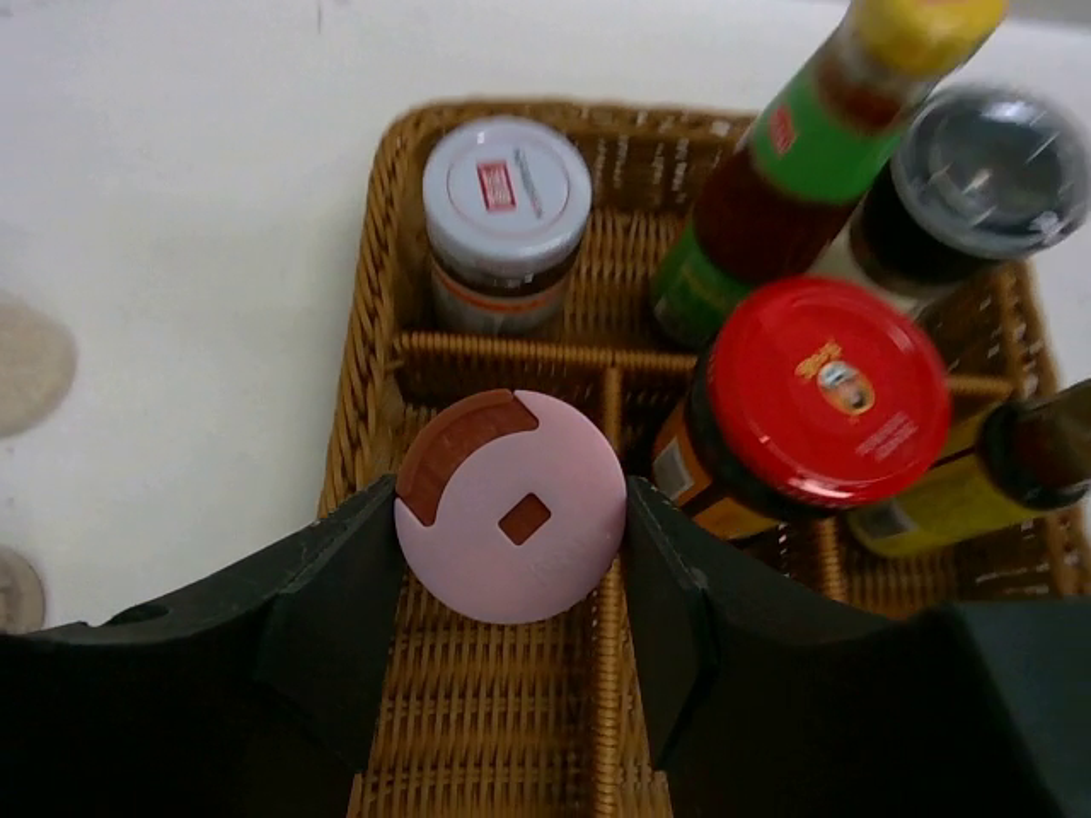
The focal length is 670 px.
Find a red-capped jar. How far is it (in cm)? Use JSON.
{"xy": [815, 408], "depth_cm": 17.7}
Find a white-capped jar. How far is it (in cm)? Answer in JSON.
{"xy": [505, 179], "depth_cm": 24.1}
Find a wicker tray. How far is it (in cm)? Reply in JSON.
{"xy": [505, 720], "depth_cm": 27.1}
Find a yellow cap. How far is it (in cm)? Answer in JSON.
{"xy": [923, 38], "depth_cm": 15.4}
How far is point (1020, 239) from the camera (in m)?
0.21
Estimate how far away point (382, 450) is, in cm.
27.3
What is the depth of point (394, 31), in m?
0.39
